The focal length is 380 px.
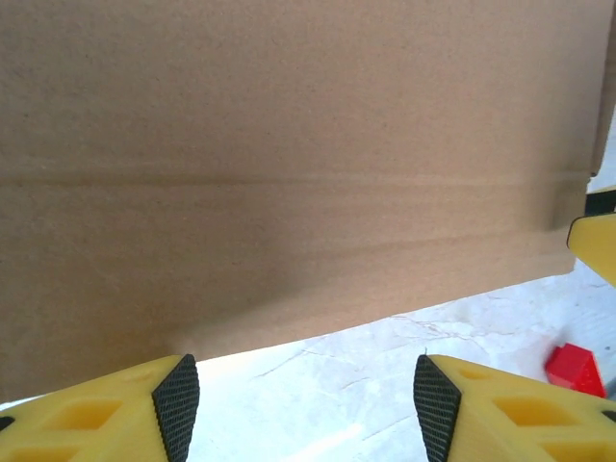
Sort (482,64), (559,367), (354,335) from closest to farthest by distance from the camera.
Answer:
(482,64) < (354,335) < (559,367)

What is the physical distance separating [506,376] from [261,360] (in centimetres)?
11.2

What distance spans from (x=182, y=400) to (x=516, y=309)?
10.08 inches

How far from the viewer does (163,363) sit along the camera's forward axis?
0.083 m

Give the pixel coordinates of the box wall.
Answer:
(289, 164)

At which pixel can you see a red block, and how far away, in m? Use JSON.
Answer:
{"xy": [577, 368], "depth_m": 0.289}

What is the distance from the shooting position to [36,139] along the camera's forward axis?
0.084 metres

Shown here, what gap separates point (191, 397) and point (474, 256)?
129 mm

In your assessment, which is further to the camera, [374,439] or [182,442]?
[374,439]

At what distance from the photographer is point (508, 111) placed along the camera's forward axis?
6.11 inches

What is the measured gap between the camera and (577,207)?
196mm

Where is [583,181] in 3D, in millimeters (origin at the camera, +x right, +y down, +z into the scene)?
(146, -26, 194)

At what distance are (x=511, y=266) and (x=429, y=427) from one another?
0.122 meters

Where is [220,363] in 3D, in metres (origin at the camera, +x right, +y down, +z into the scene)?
(-0.034, 0.054, 0.155)

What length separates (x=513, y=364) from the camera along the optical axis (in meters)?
0.276

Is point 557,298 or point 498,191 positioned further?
point 557,298

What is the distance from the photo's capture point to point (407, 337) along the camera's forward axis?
211mm

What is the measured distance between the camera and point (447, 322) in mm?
228

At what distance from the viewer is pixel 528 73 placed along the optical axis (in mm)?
156
